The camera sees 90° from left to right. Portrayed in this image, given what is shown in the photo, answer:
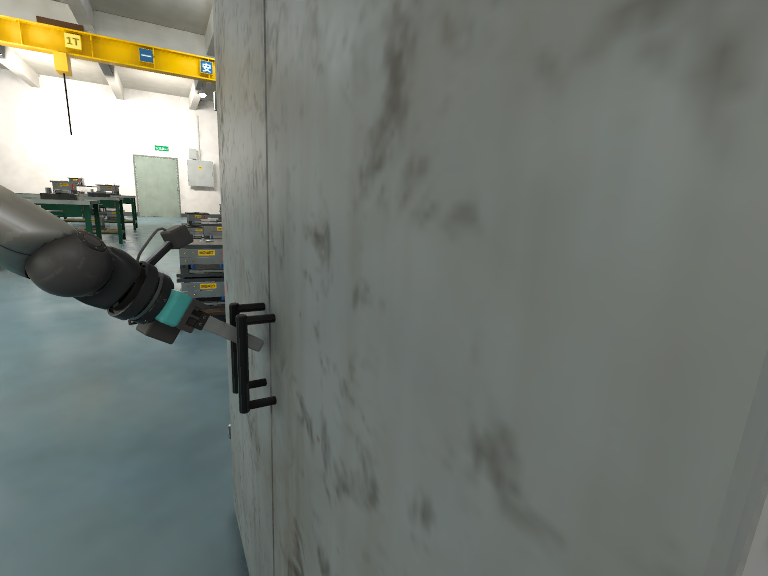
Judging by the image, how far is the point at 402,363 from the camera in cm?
23.0

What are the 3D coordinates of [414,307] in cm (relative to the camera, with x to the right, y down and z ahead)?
(1.7, 1.1, 21.4)

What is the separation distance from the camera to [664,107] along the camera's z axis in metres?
0.10

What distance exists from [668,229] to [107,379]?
2.30 m

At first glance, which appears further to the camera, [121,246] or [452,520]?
[121,246]

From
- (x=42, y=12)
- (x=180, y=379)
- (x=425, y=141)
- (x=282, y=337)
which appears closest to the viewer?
(x=425, y=141)

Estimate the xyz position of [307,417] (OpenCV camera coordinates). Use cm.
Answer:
(-8.1, 13.8, 40.9)

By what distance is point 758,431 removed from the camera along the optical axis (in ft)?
0.30

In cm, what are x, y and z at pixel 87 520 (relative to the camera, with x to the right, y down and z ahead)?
(-82.2, 64.4, 106.5)

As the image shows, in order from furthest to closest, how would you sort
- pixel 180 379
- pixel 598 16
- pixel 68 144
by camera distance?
1. pixel 68 144
2. pixel 180 379
3. pixel 598 16

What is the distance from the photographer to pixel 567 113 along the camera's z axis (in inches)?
4.99

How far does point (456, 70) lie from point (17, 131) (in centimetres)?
1660.2

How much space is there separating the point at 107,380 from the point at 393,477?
210.8cm

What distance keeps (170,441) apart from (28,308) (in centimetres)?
239.0

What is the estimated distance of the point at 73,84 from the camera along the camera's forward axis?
39.348 ft

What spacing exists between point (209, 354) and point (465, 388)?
2299 mm

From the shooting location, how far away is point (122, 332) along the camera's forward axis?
8.124 feet

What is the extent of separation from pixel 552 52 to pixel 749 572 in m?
0.17

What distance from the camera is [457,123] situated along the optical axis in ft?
0.57

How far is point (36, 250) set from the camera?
35.6 cm

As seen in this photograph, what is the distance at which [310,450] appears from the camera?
16.04 inches

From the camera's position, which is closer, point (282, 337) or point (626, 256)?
point (626, 256)

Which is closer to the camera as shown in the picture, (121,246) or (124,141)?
(121,246)
